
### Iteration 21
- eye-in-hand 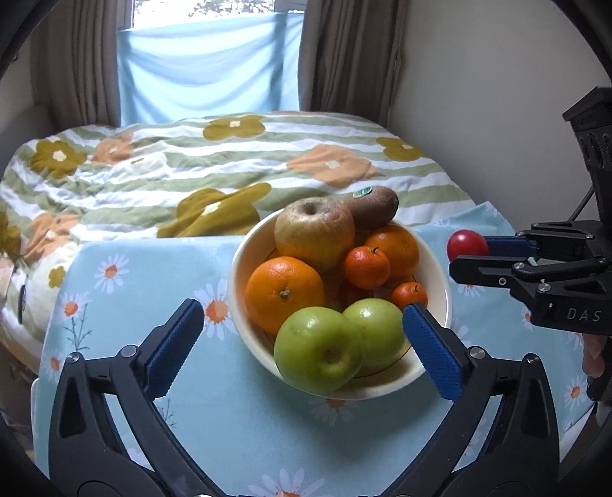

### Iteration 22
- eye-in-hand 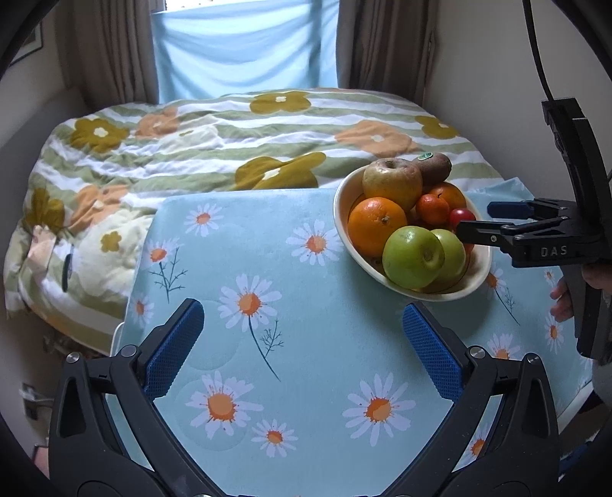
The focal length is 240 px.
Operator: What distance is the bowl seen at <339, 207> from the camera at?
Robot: 24.6 cm.
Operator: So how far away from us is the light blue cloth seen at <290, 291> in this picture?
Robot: 22.1 cm.
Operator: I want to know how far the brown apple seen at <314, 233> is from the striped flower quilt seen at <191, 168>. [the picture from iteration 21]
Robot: 65.7 cm.
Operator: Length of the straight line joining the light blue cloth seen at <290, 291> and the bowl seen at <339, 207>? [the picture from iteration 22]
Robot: 10.0 cm.
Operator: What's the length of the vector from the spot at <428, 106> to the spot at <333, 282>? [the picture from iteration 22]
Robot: 143.8 cm.
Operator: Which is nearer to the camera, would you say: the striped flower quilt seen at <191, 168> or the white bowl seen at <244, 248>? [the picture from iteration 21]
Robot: The white bowl.
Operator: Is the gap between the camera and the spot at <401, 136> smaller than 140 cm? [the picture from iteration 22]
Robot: Yes.
